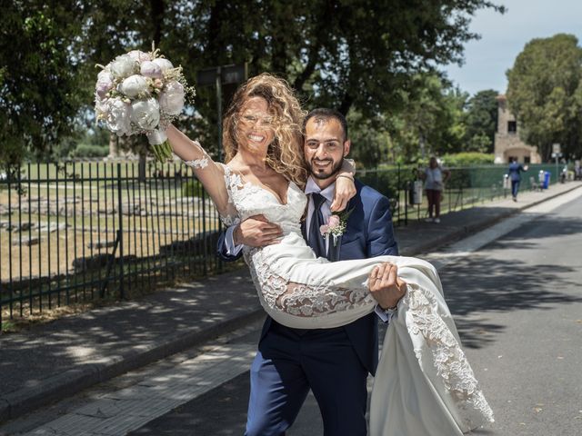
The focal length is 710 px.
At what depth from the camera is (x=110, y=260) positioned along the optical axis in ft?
29.8

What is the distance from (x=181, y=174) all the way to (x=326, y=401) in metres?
7.97

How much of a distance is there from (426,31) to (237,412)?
1390 cm

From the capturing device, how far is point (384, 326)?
7484mm

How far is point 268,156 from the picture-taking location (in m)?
2.81

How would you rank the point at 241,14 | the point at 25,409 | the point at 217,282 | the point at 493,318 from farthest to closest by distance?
the point at 241,14, the point at 217,282, the point at 493,318, the point at 25,409

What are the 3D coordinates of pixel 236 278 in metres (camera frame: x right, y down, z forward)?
(-0.81, 0.90, 10.51)

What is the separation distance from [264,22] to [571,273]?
6967mm

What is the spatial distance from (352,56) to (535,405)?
1201 cm

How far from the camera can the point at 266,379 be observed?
2729 mm

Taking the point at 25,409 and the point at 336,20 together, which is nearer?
the point at 25,409

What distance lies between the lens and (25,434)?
14.9ft

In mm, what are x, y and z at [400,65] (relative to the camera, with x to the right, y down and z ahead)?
(2631, -3657, 16953)

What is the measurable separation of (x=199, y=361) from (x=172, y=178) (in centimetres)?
428

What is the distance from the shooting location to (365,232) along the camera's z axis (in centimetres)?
273

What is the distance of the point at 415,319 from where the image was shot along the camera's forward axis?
2.53 m

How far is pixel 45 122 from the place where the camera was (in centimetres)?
920

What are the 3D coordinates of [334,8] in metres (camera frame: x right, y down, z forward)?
(0.93, -4.52, 15.21)

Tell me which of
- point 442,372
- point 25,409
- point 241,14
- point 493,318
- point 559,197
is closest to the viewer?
point 442,372

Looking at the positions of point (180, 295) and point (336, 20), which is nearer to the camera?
point (180, 295)

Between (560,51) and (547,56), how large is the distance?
4.10ft

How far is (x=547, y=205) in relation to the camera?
29359mm

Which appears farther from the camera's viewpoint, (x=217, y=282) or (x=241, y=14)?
(x=241, y=14)
